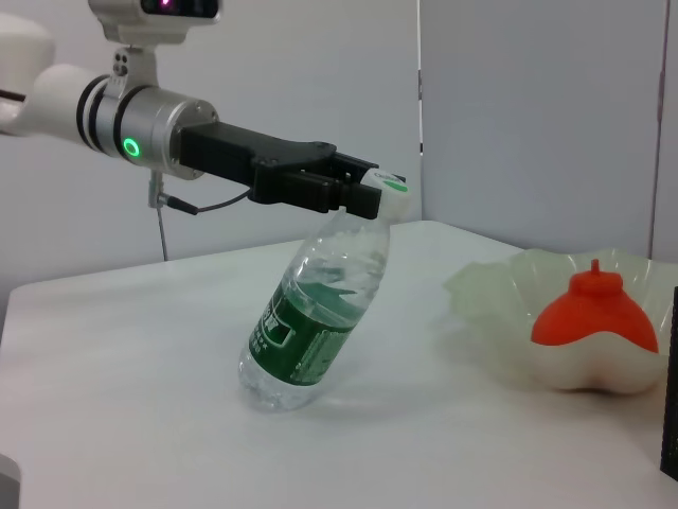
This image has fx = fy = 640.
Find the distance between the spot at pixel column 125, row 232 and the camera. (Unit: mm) 869 millimetres.
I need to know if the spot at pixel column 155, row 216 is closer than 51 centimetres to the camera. Nope.
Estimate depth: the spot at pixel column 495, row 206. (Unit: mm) 882 millimetres.
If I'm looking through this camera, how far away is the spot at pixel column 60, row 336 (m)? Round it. 0.64 metres.
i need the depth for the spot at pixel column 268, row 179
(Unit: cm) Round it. 38 centimetres.
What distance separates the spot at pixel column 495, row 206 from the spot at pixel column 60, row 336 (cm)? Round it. 56 centimetres.
